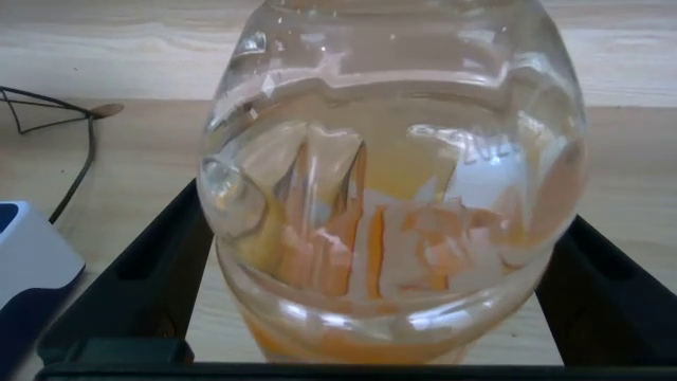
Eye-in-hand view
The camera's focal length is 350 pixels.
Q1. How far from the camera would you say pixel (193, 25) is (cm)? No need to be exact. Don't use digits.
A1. forty-three centimetres

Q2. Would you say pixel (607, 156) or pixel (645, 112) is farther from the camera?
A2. pixel (645, 112)

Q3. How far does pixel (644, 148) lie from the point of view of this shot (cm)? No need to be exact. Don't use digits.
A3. thirty-four centimetres

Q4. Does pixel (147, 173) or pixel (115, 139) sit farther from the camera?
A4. pixel (115, 139)

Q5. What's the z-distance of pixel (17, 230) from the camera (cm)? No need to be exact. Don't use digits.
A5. twenty-one centimetres

